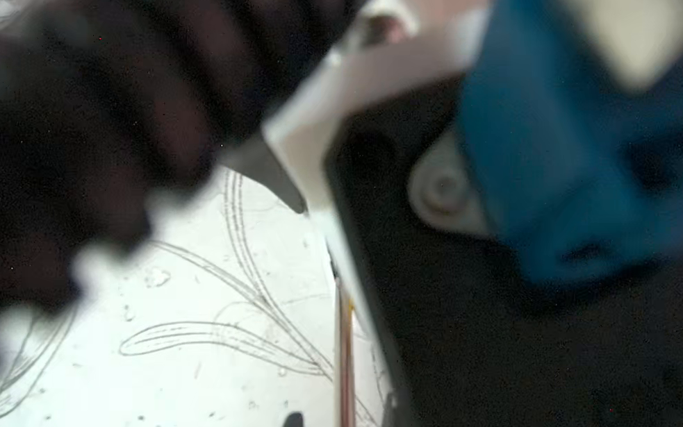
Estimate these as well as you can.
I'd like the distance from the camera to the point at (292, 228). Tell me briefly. Depth: 17.3 centimeters.
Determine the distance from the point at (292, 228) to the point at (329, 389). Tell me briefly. Approximately 5.3 centimeters.
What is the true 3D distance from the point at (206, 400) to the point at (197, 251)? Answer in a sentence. It comes to 4.6 centimeters.
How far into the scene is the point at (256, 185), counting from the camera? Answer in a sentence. Its depth is about 17.6 centimeters.
